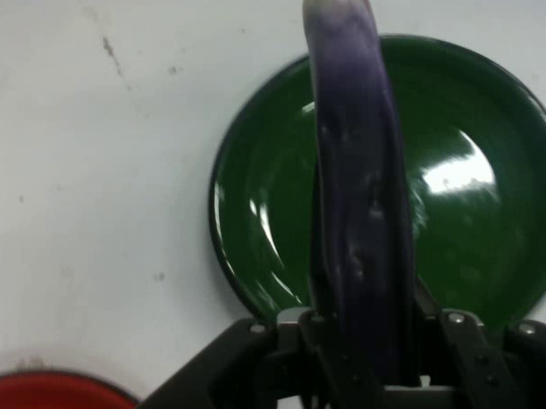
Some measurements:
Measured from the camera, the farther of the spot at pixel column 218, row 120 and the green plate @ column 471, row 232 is the spot at pixel column 218, row 120.
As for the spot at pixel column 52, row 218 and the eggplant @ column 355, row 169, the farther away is the spot at pixel column 52, row 218.
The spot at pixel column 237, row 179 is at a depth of 369mm.
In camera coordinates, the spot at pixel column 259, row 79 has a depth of 408mm.
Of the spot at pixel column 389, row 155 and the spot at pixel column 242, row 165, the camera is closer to the spot at pixel column 389, row 155.
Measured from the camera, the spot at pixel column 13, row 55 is 449mm away.
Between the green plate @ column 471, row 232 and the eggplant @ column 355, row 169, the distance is 225mm.
